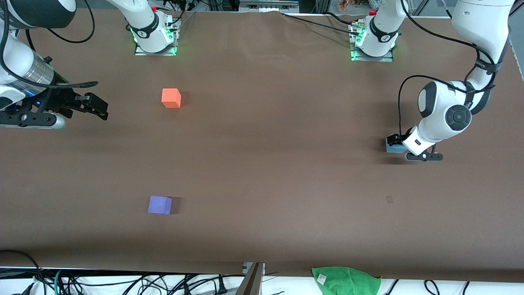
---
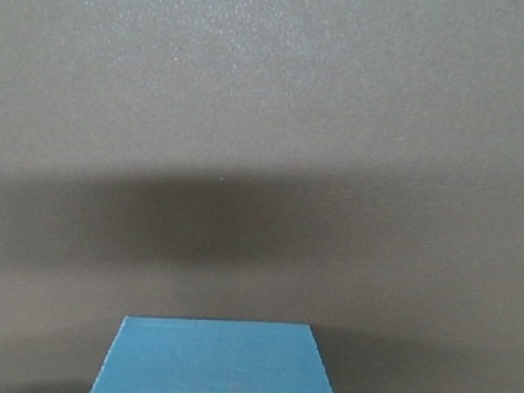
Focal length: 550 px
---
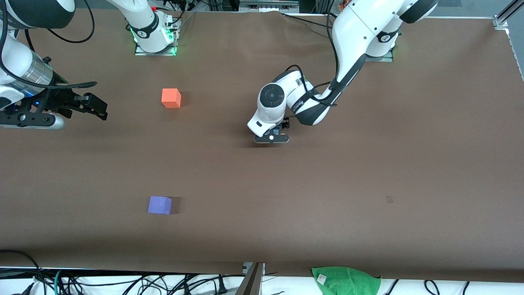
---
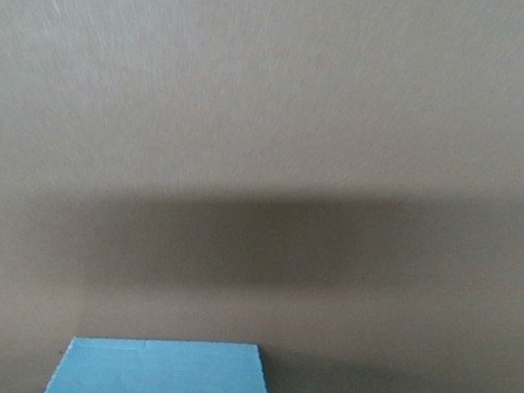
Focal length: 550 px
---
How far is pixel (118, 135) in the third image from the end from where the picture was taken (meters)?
0.152
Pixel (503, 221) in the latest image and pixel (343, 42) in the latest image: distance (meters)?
0.074
